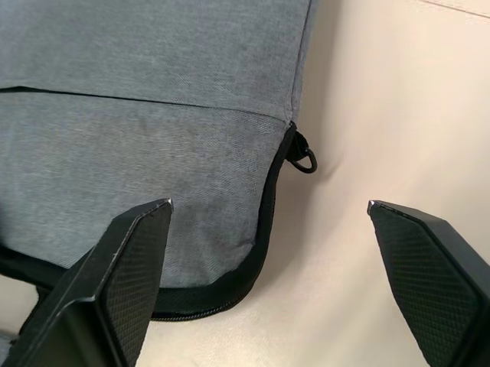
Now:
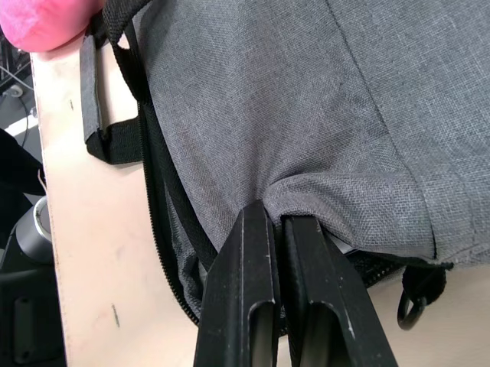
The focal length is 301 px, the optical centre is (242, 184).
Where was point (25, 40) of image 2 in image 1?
out of view
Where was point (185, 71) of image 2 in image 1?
out of view
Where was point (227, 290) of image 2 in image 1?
on the gripper
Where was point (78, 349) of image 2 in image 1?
out of view
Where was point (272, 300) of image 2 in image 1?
on the gripper
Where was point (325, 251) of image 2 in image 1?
on the gripper
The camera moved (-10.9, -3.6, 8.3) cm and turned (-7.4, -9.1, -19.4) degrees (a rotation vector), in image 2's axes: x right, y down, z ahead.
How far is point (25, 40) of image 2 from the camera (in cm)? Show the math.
Match in image 1: out of view, so can't triangulate
Estimated depth ≈ 25.7 cm
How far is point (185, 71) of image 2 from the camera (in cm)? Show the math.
Match in image 1: out of view, so can't triangulate
Estimated depth ≈ 11.6 cm
